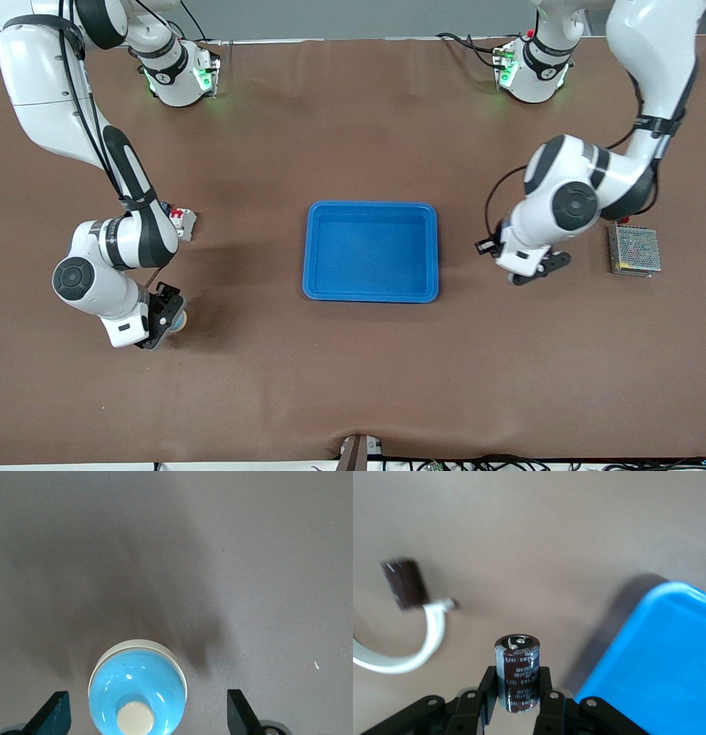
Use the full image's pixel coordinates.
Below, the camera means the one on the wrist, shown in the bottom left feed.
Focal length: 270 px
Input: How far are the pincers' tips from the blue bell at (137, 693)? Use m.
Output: 0.023 metres from the fingertips.
